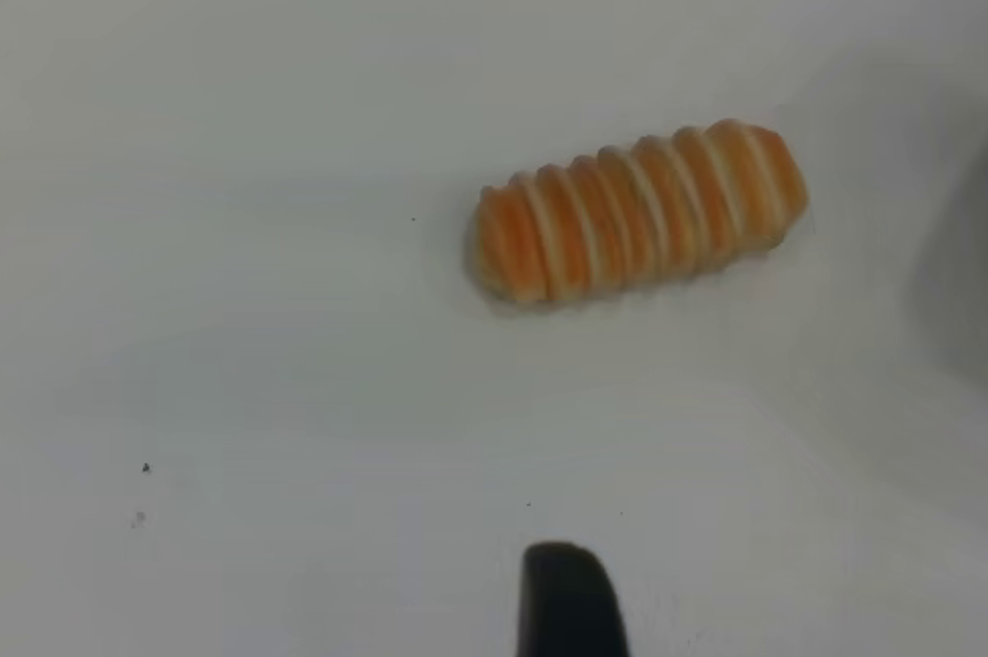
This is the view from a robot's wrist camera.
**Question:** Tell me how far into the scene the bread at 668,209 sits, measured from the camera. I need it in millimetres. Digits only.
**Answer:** 522

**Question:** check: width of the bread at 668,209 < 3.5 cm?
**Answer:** no

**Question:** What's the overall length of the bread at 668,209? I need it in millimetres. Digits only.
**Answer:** 146

